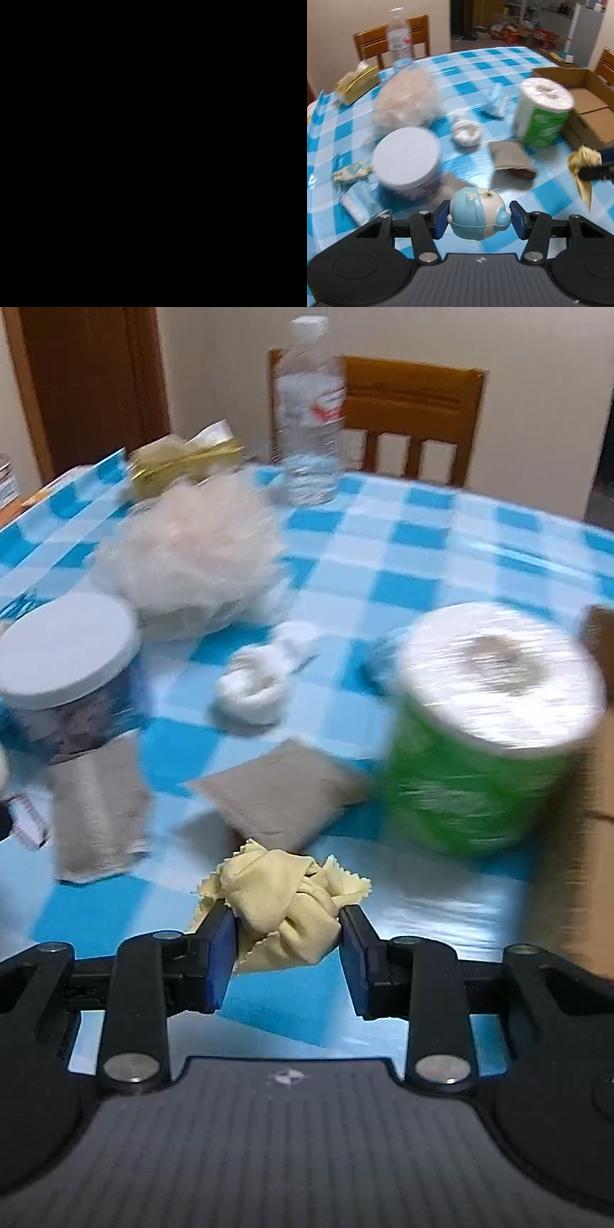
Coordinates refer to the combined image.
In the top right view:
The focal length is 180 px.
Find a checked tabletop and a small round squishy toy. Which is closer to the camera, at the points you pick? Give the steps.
Checked tabletop: pixel (459, 62), depth: about 54.2 cm
Small round squishy toy: pixel (478, 213), depth: about 12.4 cm
Depths: 12.4 < 54.2
Answer: small round squishy toy
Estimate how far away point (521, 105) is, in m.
0.30
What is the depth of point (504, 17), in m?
2.86
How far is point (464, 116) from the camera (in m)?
0.35
